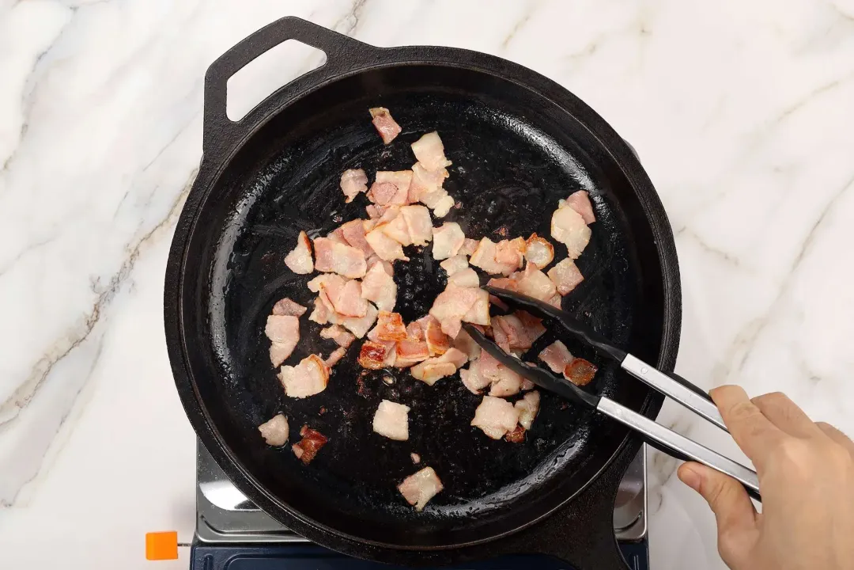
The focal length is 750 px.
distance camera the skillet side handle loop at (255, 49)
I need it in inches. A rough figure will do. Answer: The skillet side handle loop at (255, 49) sits about 18 inches away.
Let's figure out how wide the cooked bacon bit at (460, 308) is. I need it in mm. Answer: Best guess: 29 millimeters.
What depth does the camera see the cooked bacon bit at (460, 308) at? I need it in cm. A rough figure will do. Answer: It's about 47 centimeters away.
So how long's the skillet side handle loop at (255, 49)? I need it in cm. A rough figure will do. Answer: My estimate is 9 centimeters.
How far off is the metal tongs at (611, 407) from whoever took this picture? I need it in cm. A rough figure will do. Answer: The metal tongs at (611, 407) sits about 42 centimeters away.
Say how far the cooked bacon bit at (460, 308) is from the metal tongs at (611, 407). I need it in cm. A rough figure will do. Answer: I get 11 centimeters.
